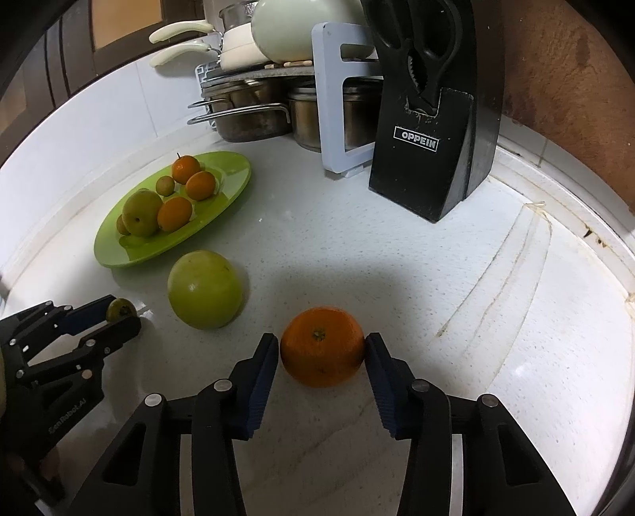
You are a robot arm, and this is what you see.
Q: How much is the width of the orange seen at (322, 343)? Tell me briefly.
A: 4.0 cm
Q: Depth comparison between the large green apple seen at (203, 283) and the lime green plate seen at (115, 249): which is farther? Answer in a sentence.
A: The lime green plate is more distant.
